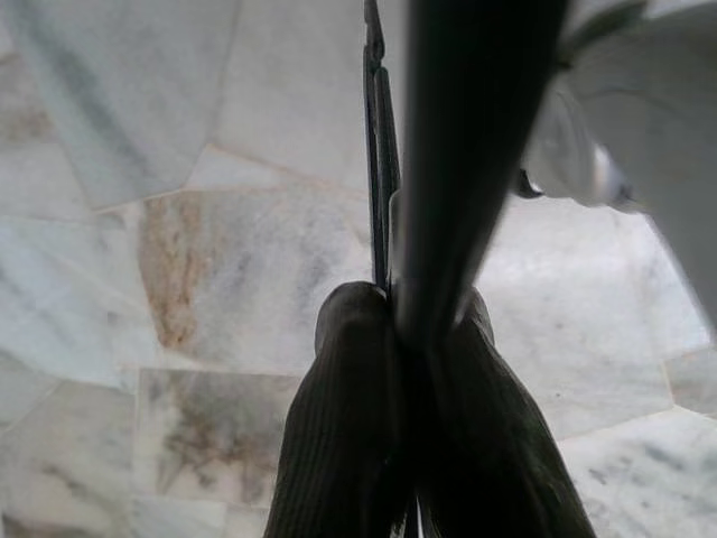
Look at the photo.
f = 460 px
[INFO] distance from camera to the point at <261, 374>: 31.7 in
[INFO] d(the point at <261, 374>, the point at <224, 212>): 11.7 in
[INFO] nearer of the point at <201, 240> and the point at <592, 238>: the point at <592, 238>
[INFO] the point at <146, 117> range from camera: 26.0 in
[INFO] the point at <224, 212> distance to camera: 27.4 in
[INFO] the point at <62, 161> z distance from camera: 28.3 in
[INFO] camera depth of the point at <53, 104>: 26.9 in
